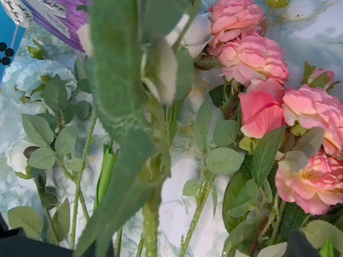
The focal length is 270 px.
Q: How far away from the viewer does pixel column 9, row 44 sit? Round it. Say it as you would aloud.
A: Sixty centimetres.
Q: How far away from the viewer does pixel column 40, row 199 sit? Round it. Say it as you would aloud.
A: Forty-four centimetres.
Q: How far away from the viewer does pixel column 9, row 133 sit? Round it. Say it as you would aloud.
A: Fifty centimetres.
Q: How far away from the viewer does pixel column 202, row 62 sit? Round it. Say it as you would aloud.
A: Thirty-two centimetres.
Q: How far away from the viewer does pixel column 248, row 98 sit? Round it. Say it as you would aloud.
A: Twenty-five centimetres.
